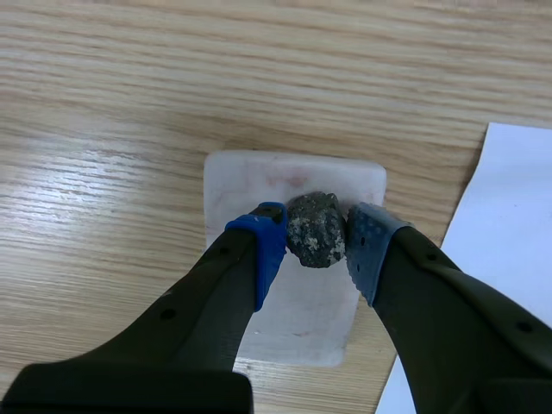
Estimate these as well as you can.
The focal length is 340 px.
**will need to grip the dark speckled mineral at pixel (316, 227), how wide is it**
I'd estimate 2.2cm.

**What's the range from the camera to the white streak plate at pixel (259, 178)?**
Looks like 12.1cm.

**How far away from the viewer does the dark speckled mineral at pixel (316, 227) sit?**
It's 12.7cm away.

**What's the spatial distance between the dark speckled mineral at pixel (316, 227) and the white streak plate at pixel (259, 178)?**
Roughly 2.8cm in a straight line.

